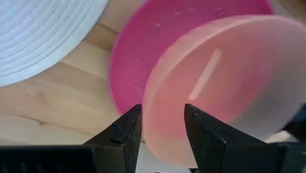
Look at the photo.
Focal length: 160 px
lateral correction for the peach bowl seen at [225, 86] (centimeters): right 8.0
the peach bowl seen at [225, 86] along-axis distance ahead of gripper (centimeters): 8.9
